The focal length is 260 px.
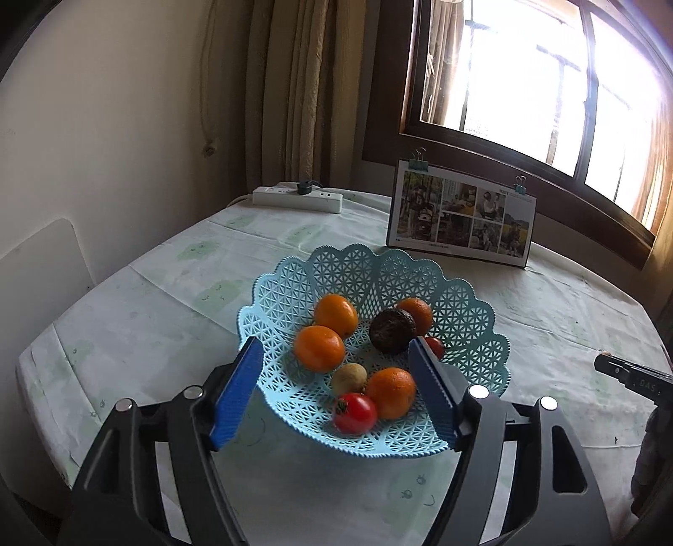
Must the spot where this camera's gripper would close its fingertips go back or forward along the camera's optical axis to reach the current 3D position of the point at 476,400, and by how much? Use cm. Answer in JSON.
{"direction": "back", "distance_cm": 6.7}

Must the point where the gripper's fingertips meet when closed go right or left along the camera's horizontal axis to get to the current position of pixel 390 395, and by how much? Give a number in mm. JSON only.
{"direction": "right", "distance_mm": 38}

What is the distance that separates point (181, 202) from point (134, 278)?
47.1cm

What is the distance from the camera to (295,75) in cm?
59.6

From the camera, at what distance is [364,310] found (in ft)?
0.883

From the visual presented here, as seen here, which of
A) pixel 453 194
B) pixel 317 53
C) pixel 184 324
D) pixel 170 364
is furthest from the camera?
pixel 317 53

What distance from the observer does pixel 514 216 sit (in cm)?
38.2

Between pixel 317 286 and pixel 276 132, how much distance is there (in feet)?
2.222

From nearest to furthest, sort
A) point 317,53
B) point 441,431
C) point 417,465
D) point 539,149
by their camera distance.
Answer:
point 441,431 → point 417,465 → point 317,53 → point 539,149

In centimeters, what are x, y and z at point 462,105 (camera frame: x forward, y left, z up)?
(76.2, -50.6, 66.9)

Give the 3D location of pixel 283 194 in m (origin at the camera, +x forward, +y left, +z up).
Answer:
(0.499, 0.102, 0.162)

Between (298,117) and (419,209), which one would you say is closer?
(419,209)

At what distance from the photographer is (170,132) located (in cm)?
52.3

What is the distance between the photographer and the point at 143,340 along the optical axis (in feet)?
0.655

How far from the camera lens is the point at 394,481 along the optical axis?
0.131m

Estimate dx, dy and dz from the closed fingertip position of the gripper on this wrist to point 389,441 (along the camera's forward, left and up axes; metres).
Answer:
(0.005, -0.035, -0.070)

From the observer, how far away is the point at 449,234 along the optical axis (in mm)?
397

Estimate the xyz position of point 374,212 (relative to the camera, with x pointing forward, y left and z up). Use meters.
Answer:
(0.524, -0.085, 0.130)

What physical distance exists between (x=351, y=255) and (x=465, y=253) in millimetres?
244

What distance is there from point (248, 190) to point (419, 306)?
77.3 centimetres

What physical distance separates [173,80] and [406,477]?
2.862ft

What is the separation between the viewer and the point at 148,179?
51.6 cm

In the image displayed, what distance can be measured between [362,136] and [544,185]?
2.128ft

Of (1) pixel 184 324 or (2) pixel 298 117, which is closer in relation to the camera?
(1) pixel 184 324

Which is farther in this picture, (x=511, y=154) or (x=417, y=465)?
(x=511, y=154)

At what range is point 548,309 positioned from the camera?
30.4 centimetres

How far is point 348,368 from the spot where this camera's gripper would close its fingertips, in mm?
60
